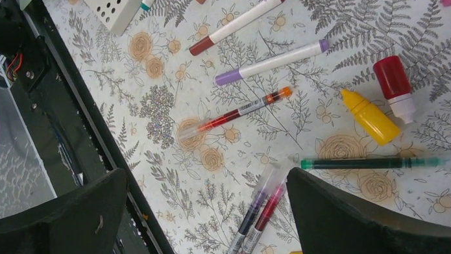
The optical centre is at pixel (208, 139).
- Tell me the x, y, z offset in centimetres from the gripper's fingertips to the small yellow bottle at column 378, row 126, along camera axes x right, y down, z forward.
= (14.9, -3.0, 9.4)
